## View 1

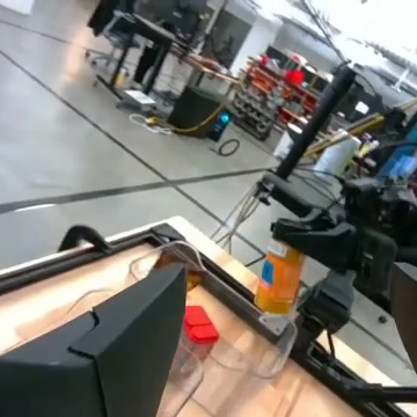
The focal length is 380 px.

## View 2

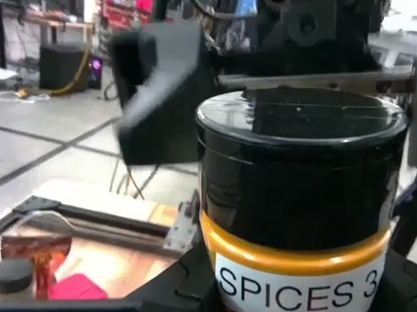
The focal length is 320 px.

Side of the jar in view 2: right.
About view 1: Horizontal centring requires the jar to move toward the left.
